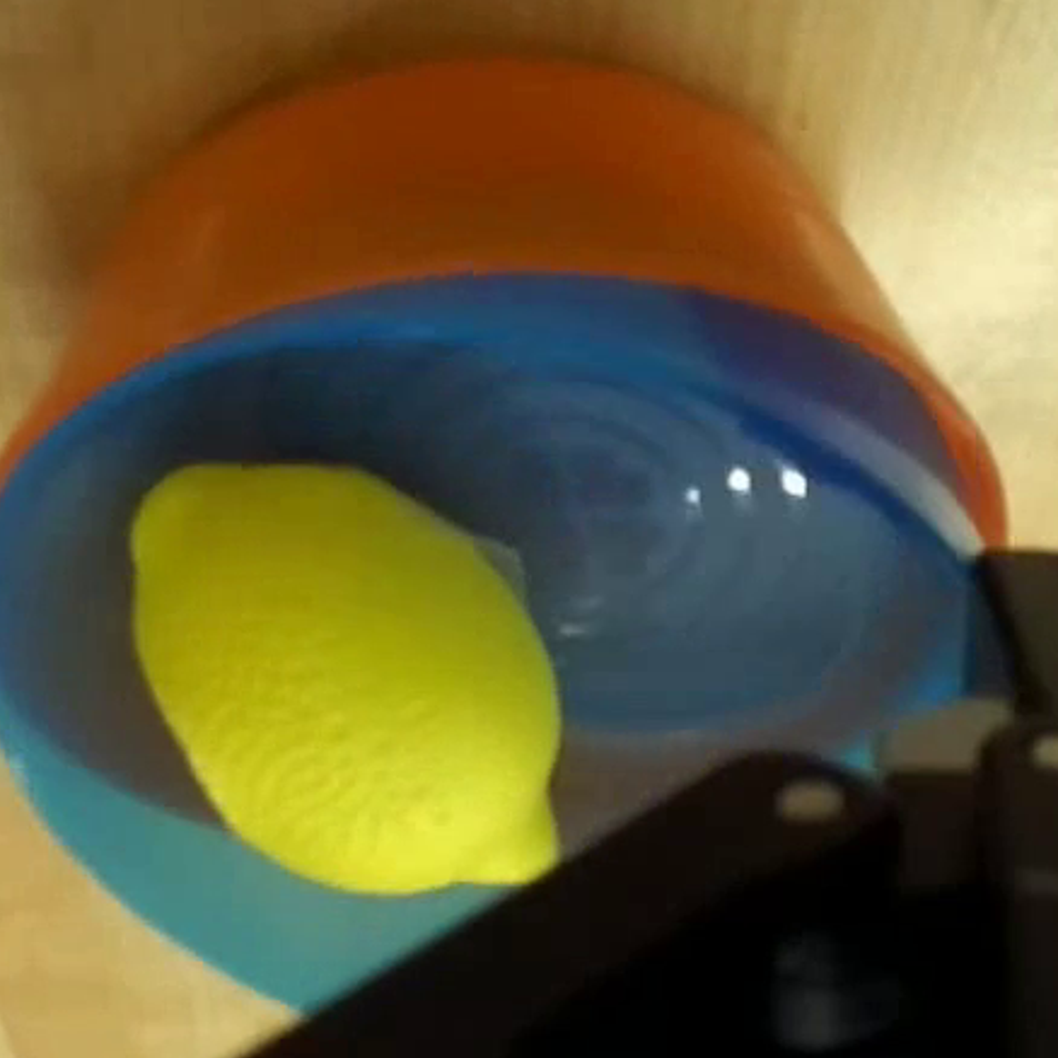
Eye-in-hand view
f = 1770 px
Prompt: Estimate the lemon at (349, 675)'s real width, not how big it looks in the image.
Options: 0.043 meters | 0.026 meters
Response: 0.043 meters

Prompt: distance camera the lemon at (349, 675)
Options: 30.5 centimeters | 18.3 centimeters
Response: 18.3 centimeters

